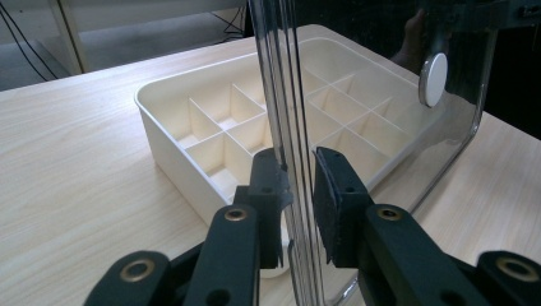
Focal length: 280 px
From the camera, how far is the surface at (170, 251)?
22.4 cm.
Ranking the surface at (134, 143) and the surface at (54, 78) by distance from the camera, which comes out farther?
The surface at (54, 78).
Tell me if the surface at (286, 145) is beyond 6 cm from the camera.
Yes.
